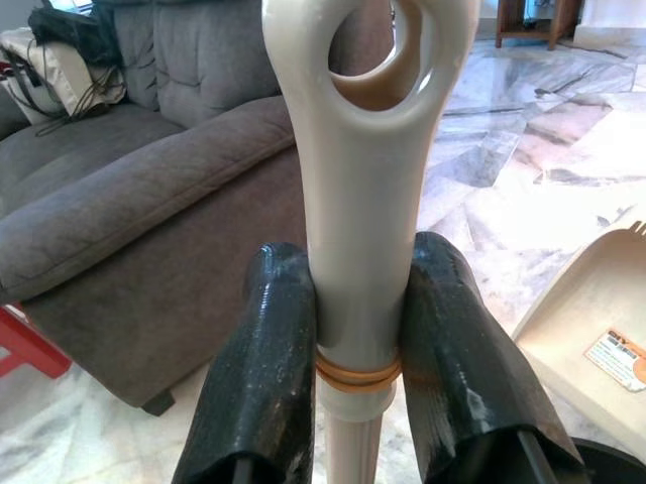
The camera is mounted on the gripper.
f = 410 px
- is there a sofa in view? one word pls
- Yes
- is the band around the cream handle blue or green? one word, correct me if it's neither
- Orange
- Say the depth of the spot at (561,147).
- It's 1438 millimetres away.
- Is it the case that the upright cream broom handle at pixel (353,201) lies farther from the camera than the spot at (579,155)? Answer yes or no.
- No
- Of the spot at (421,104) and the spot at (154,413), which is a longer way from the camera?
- It's the spot at (154,413).
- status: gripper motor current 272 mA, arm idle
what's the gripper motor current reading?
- The gripper motor current is 272 mA.
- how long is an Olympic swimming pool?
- 50 metres
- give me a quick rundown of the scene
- Two black gripper fingers are on either side of an upright cream handle with a hole near its top. A grey sofa with a bag and some cables on it is on the left, and a cream dustpan-like item with a sticker is on the right. The floor is a shiny marble-look surface in white, grey and pink tones.
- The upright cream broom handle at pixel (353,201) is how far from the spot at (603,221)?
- Roughly 1315 millimetres in a straight line.
